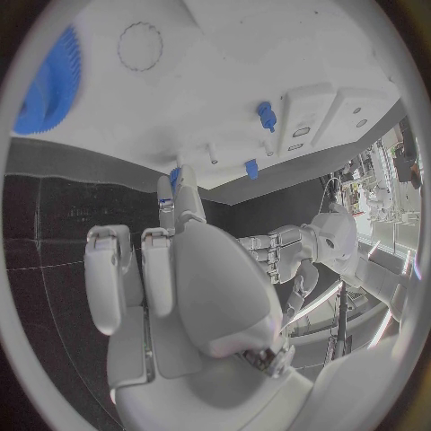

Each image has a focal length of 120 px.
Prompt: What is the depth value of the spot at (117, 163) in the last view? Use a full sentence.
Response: The range from the camera to the spot at (117, 163) in the last view is 5 inches.

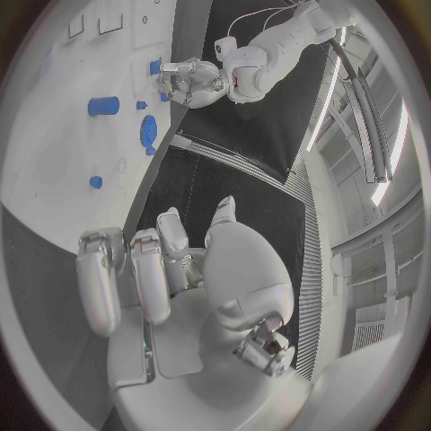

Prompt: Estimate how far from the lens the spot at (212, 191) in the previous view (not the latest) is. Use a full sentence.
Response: Looking through the camera, the spot at (212, 191) in the previous view (not the latest) is about 14 inches away.

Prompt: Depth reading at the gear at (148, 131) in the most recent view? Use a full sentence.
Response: From the lens, the gear at (148, 131) in the most recent view is about 9 inches away.

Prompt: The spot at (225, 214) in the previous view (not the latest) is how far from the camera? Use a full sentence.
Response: Seen from the camera, the spot at (225, 214) in the previous view (not the latest) lies at a depth of 37 inches.

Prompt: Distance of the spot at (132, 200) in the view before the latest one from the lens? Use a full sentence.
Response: As far as I can tell, the spot at (132, 200) in the view before the latest one is 23 inches from the camera.

